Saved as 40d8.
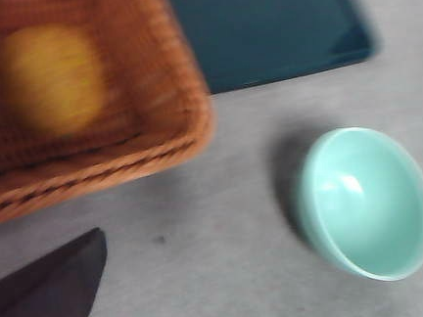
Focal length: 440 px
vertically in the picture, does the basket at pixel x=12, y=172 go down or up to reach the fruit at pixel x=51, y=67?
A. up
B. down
A
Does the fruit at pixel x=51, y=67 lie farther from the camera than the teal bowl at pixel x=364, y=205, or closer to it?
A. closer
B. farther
A
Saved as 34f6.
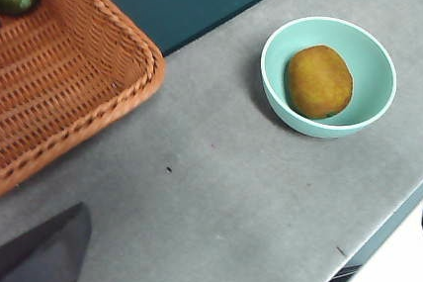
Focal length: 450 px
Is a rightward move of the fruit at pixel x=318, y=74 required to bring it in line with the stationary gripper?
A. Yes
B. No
B
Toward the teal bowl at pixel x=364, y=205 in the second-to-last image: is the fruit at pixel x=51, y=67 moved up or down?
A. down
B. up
A
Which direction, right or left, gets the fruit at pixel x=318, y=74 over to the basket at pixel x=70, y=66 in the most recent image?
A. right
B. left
B
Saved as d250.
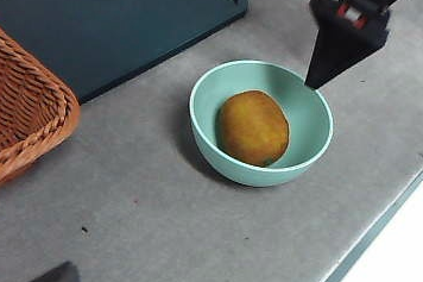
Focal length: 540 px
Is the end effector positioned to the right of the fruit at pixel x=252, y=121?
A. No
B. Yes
B
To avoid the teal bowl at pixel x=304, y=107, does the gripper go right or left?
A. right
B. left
B
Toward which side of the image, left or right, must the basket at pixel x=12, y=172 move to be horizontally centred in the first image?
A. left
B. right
B
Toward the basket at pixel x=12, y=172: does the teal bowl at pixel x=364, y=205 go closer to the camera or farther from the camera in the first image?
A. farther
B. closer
B
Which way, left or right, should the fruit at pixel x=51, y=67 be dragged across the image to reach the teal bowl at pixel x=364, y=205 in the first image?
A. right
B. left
A
